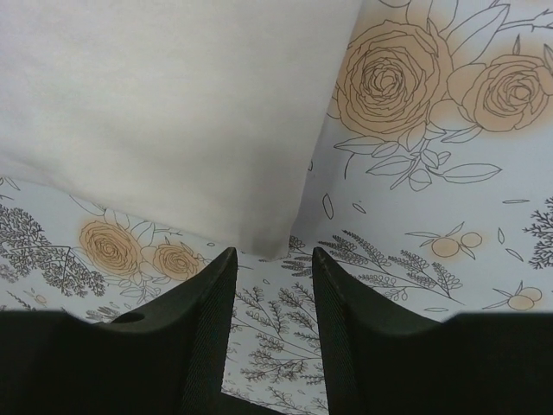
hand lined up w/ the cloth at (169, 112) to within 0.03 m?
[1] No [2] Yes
1
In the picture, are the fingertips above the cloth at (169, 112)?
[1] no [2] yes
1
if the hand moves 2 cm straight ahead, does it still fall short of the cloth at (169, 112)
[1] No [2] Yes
2
